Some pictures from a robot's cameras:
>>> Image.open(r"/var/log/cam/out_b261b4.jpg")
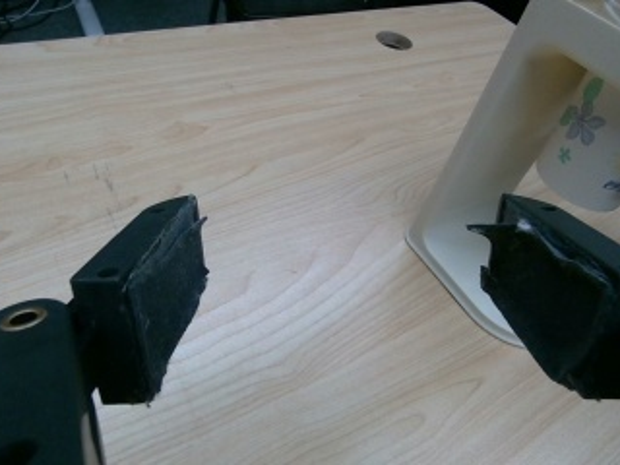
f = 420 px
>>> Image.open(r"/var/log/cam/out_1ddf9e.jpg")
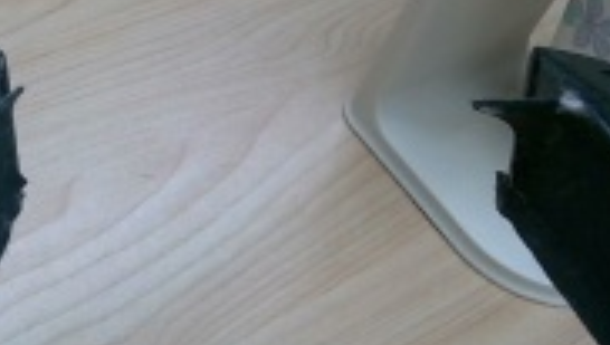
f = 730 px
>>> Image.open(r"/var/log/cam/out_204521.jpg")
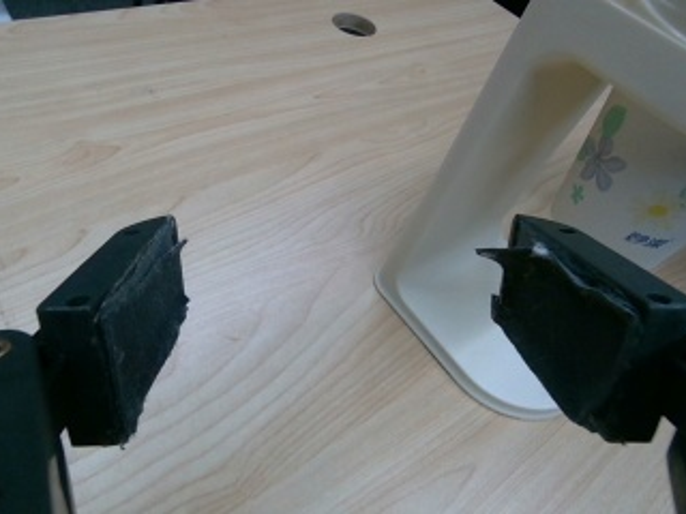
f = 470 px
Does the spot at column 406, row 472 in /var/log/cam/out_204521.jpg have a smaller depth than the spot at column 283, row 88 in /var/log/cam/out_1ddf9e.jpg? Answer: Yes.
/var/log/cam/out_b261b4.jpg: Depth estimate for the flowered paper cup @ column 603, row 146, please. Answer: 20 cm.
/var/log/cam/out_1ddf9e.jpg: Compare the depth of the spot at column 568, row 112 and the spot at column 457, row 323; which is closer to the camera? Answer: The spot at column 568, row 112.
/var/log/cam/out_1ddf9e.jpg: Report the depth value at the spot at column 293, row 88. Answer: 34 cm.
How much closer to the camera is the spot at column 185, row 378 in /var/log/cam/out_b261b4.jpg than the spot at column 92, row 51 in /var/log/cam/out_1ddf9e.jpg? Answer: 7 cm.
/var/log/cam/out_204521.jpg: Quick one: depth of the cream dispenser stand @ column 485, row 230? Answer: 30 cm.
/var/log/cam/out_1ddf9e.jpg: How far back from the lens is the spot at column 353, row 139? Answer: 33 cm.
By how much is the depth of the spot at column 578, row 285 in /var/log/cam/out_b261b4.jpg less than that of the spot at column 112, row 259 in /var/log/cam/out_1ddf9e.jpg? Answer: 19 cm.
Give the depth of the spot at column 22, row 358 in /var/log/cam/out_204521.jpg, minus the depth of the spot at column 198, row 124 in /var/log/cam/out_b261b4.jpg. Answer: -32 cm.
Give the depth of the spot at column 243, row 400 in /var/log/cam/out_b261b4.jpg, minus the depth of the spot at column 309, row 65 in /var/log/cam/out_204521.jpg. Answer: -20 cm.
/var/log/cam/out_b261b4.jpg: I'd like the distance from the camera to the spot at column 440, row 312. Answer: 29 cm.
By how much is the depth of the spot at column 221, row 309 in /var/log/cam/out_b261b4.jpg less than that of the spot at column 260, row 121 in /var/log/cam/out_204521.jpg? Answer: 10 cm.
